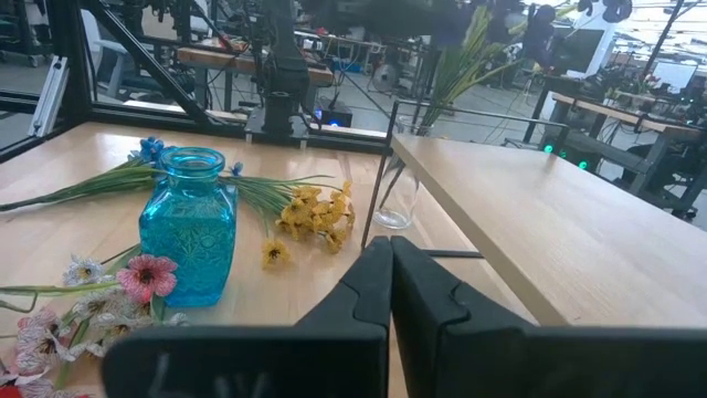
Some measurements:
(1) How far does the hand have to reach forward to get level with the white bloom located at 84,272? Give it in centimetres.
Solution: It's 16.0 cm.
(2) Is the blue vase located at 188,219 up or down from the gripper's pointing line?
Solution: Go down.
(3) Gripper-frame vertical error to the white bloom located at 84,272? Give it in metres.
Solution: Move the gripper 0.106 m down.
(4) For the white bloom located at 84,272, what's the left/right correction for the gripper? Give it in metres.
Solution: About 0.236 m left.
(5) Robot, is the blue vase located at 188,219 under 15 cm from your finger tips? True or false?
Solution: false
